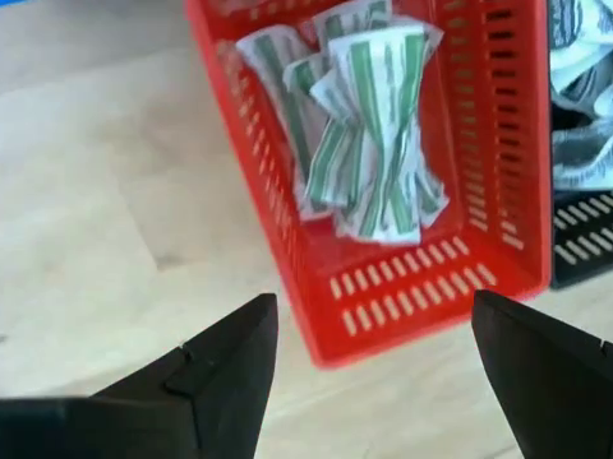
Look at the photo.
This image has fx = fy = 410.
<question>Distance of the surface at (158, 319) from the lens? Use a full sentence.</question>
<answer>The z-distance from the camera to the surface at (158, 319) is 219 mm.</answer>
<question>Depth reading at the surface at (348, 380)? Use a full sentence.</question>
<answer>The surface at (348, 380) is at a depth of 256 mm.</answer>
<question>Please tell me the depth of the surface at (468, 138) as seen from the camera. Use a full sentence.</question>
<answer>The camera is separated from the surface at (468, 138) by 191 mm.</answer>
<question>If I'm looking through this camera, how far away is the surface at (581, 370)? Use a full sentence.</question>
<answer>The distance between the lens and the surface at (581, 370) is 62 mm.</answer>
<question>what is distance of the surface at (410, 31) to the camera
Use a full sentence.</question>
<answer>In this image, the depth of the surface at (410, 31) is roughly 148 mm.</answer>
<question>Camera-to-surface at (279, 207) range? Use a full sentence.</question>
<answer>Along the camera's viewing axis, the surface at (279, 207) is 166 mm out.</answer>
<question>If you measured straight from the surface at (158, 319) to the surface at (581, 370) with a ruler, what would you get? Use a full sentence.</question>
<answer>The straight-line distance between the surface at (158, 319) and the surface at (581, 370) is 199 mm.</answer>
